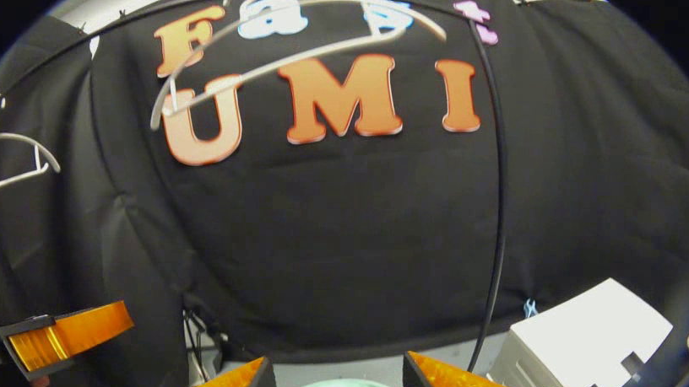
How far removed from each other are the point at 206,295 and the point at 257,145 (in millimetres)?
797

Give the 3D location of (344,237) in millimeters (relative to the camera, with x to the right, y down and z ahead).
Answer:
(-1, 187, 1004)

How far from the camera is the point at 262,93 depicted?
827 millimetres

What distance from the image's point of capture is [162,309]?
0.876m

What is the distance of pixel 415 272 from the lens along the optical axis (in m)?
1.070

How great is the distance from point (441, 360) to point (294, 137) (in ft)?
4.388

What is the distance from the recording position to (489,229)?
1.040 m

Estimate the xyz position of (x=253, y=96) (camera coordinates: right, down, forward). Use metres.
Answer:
(-0.295, -0.383, 0.826)

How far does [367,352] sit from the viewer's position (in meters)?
1.157

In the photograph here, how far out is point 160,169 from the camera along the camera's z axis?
85.5 cm

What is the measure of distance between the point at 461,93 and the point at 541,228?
2.697 ft

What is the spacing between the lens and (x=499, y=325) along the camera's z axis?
1172 mm

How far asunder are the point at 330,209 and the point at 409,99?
0.530m

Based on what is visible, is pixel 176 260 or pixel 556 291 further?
pixel 556 291

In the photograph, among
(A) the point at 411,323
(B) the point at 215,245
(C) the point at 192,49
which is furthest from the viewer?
(A) the point at 411,323

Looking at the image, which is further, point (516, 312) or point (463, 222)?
point (516, 312)

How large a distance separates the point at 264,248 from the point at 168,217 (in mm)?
444

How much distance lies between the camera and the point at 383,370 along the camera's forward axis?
104.8cm

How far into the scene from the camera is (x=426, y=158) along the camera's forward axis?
0.940 meters

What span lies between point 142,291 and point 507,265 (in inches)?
65.56

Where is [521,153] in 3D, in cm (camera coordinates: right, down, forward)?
(74.5, -22.2, 96.1)

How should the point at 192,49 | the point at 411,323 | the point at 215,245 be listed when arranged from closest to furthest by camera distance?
1. the point at 192,49
2. the point at 215,245
3. the point at 411,323

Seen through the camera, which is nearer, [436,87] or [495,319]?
[436,87]
